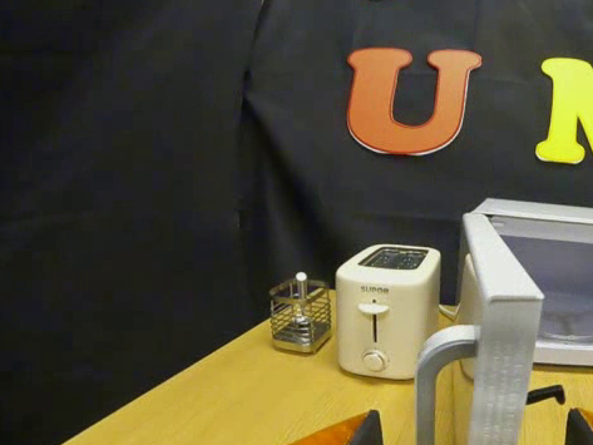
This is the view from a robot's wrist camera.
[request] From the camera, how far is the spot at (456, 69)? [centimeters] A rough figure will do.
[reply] 78 cm
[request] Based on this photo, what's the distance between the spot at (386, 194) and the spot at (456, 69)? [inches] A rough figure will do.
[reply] 14 in
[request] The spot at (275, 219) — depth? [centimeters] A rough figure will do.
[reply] 96 cm
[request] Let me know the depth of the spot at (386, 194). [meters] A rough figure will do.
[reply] 0.85 m
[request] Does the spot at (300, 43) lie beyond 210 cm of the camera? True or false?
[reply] False
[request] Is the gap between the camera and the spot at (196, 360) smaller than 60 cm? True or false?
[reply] False
